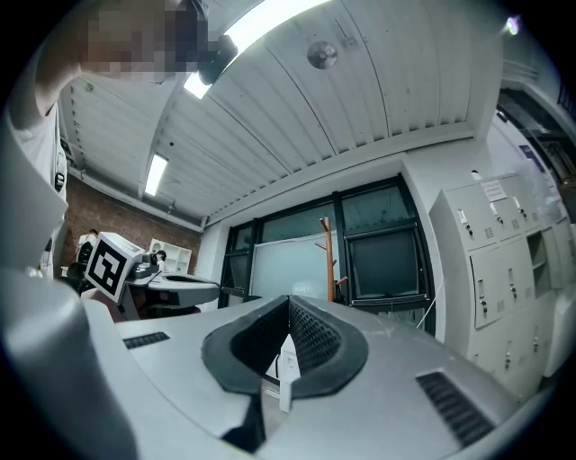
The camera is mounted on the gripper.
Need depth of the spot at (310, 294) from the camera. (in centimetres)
I'd say 109.2 cm.
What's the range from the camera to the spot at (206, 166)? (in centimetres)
The depth is 187.8 cm.
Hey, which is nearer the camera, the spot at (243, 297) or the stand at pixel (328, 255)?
Pretty sure it's the stand at pixel (328, 255).
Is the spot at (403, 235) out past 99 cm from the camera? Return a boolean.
true
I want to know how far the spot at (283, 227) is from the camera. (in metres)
Looks like 2.510 m.
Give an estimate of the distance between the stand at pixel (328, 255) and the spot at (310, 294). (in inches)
Around 20.7 in.
